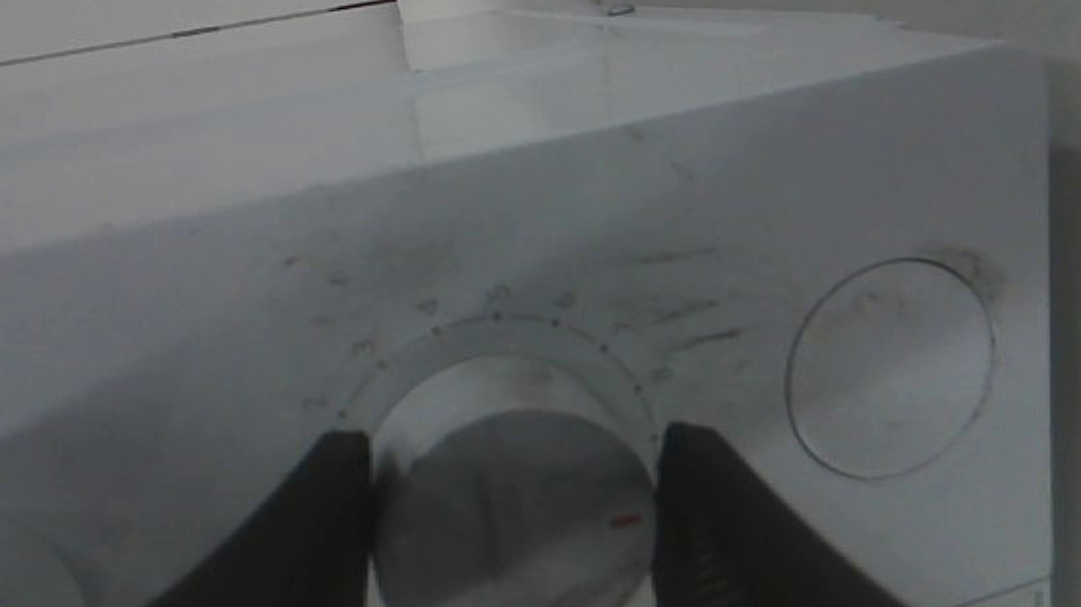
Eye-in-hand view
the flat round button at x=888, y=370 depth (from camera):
14.9cm
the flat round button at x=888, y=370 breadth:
3.6cm
